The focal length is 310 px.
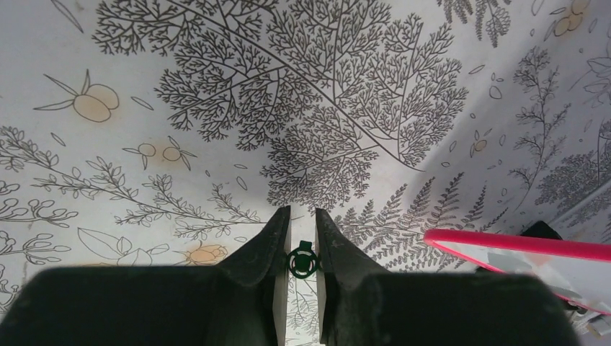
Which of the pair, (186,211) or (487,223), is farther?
(487,223)

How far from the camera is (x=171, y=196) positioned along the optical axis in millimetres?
136

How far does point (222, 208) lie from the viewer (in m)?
0.149

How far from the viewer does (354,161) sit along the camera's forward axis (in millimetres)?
152

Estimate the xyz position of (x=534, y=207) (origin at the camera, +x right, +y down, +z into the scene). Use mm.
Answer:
(172, 23, 232)

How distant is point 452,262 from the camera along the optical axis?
0.253 meters

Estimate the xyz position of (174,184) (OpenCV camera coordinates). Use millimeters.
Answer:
(-57, 3, 133)

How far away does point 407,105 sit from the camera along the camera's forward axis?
13.9 cm

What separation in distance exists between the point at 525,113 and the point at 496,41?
0.178 feet

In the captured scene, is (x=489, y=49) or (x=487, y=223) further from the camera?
(x=487, y=223)

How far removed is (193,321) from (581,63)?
0.202 metres

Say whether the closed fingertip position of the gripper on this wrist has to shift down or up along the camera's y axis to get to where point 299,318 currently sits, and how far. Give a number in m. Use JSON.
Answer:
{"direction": "down", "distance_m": 0.092}

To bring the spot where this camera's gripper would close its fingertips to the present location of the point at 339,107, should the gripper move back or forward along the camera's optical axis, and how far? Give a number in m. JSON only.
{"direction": "back", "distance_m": 0.019}

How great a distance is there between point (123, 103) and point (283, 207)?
76 mm

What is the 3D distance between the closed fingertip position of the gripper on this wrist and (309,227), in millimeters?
28

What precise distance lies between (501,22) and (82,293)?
15.8 centimetres

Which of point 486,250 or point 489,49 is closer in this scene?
point 489,49

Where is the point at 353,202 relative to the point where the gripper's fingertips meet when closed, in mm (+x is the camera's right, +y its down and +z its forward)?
(28, -4, 22)

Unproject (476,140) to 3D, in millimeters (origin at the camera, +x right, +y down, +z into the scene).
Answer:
(92, -20, 167)

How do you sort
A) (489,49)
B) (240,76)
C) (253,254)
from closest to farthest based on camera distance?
(253,254)
(240,76)
(489,49)

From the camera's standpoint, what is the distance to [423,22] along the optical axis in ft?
0.383

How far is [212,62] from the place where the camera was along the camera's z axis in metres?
0.106

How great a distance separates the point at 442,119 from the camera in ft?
0.493

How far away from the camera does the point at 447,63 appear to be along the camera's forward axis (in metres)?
0.131

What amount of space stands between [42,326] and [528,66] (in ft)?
0.608

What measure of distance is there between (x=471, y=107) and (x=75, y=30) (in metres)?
0.160

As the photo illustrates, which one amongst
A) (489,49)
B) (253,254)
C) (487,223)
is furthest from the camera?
(487,223)
